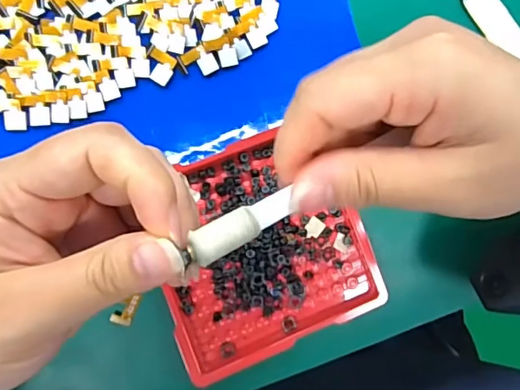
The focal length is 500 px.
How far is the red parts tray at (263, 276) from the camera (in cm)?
24.0
